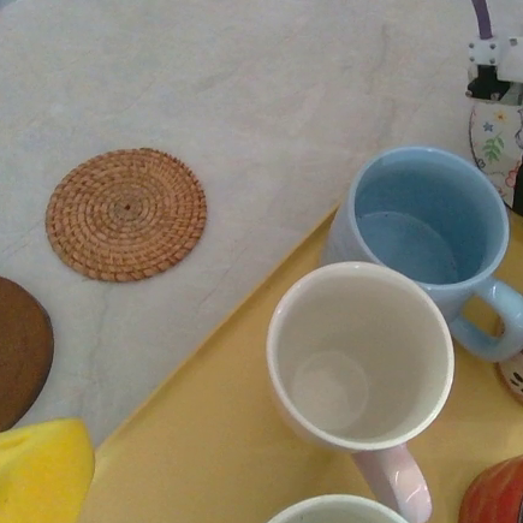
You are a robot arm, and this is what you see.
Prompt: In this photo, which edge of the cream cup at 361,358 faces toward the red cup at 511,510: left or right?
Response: right

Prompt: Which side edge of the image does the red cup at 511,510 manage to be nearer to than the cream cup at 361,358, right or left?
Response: right

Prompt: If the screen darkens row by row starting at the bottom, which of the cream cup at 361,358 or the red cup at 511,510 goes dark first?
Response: the red cup

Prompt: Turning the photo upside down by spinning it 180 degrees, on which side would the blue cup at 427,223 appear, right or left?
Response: left

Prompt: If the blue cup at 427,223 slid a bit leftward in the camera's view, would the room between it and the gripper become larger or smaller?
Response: smaller

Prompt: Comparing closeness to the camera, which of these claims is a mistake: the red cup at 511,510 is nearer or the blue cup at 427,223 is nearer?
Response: the blue cup is nearer

